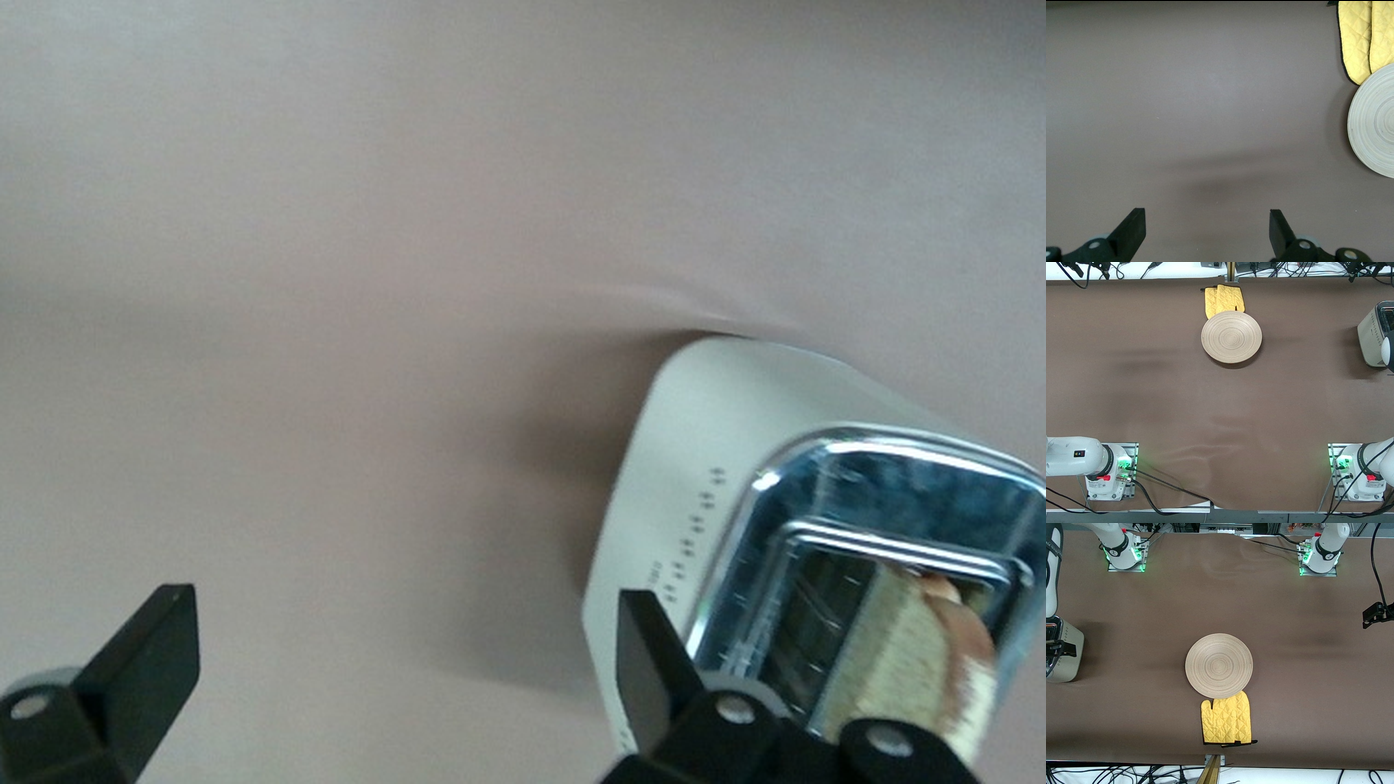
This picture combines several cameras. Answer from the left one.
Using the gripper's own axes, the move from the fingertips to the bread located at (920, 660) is 20.6cm to the right, 8.8cm down and 12.2cm forward.
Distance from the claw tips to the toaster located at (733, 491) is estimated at 20.4cm.
